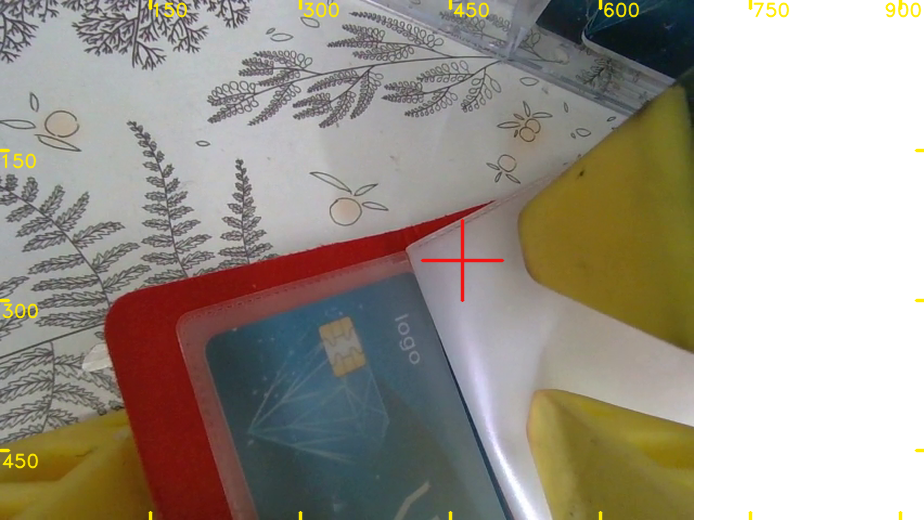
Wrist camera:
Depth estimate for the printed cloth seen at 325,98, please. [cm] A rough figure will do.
12 cm

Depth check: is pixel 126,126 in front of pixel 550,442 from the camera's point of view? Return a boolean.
False

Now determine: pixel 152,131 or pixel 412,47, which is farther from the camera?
Pixel 412,47

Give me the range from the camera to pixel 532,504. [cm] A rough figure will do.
9 cm

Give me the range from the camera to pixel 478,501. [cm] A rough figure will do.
9 cm

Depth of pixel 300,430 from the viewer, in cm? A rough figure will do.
8 cm

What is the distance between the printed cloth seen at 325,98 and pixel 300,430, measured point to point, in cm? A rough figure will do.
9 cm

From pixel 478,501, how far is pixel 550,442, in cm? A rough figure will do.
2 cm

